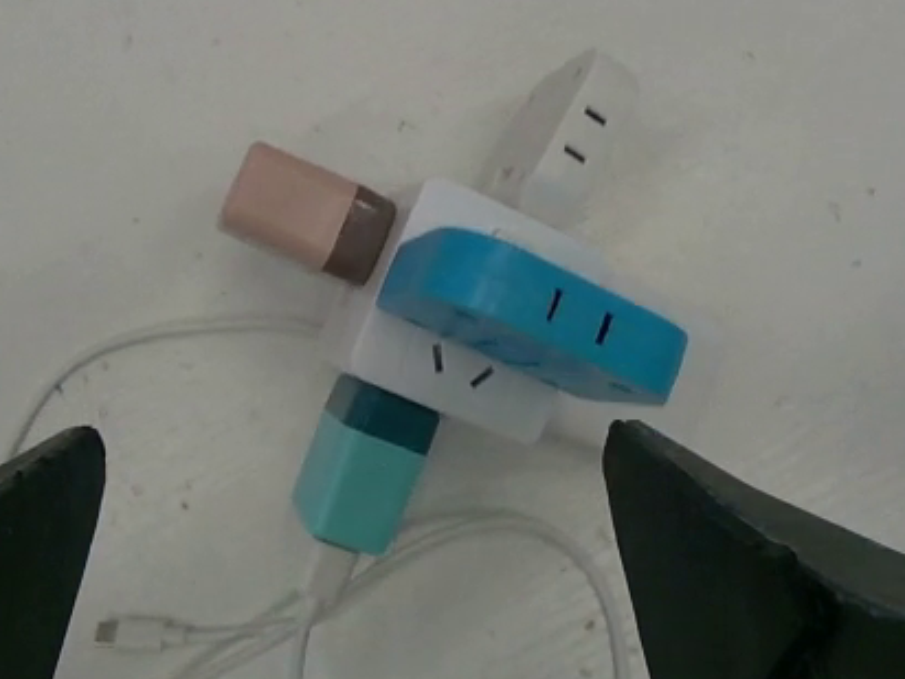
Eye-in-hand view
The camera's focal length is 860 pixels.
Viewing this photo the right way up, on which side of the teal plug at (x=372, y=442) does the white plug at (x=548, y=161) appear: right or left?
right
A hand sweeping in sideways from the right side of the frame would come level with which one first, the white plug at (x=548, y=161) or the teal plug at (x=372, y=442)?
the white plug
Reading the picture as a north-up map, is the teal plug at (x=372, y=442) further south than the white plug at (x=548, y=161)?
yes
